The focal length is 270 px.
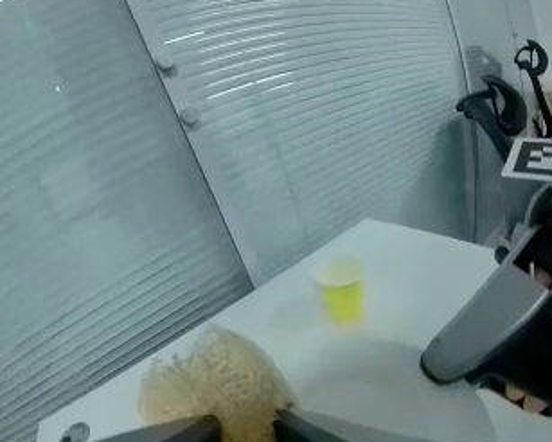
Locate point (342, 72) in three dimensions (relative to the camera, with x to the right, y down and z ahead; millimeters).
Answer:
(163, -361, 639)

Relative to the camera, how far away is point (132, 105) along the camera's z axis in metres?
0.403

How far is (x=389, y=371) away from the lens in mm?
271

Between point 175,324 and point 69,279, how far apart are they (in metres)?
0.220

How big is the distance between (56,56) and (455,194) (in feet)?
4.407

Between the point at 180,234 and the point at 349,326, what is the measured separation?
1.074 ft

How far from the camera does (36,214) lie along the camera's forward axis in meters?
0.338

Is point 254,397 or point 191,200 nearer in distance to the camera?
point 254,397

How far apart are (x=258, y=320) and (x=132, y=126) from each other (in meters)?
0.380

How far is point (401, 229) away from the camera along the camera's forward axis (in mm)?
546

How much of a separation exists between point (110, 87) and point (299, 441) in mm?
503

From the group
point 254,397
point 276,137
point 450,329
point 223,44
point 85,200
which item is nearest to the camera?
point 254,397

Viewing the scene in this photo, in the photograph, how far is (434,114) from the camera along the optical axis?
0.903 m

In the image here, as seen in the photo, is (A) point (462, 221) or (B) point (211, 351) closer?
(B) point (211, 351)

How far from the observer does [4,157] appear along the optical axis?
30.0 centimetres

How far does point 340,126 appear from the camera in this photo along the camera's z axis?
2.150ft

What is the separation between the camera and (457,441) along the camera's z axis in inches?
7.07

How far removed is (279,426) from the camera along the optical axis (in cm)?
8.3

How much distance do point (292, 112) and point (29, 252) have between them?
557mm

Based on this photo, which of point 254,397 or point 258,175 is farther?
point 258,175

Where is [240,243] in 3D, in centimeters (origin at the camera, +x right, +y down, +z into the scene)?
(-6.9, 4.2, 51.7)

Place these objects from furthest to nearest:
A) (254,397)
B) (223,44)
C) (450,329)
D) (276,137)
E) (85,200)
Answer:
(276,137) > (223,44) > (85,200) > (450,329) > (254,397)

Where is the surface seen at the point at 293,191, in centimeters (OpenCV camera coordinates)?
(4.0, -6.5, 60.4)
